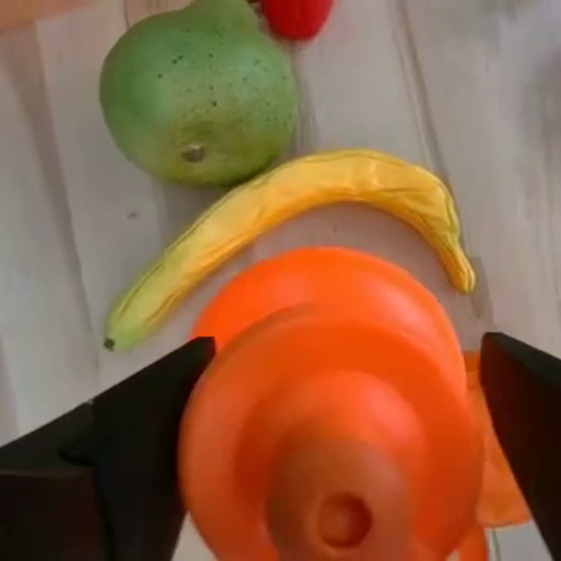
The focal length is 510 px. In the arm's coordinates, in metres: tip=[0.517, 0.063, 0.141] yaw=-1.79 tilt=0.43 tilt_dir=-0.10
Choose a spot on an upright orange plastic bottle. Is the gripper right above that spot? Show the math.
Upright orange plastic bottle: pixel (331, 407)
Going straight down, the gripper lands at: (362, 364)
Offset right in the picture ≈ -0.006 m
Offset up in the picture ≈ -0.002 m
Picture right, in the arm's axes = (cos(yaw), sin(yaw)) = (cos(-1.79), sin(-1.79)) = (-0.217, -0.976)
Picture up, in the arm's axes = (-sin(yaw), cos(yaw)) = (0.976, -0.217)
Move = offset right * picture right + offset up * picture up = -0.006 * (-0.217, -0.976) + (-0.002) * (0.976, -0.217) = (-0.001, 0.006) m
Goal = tip + move = (0.517, 0.063) + (-0.001, 0.006) = (0.516, 0.069) m
Length of the move = sqrt((-0.001)^2 + 0.006^2) = 0.006 m
Lined up (within 0.02 m)? 0.006 < 0.02, so yes
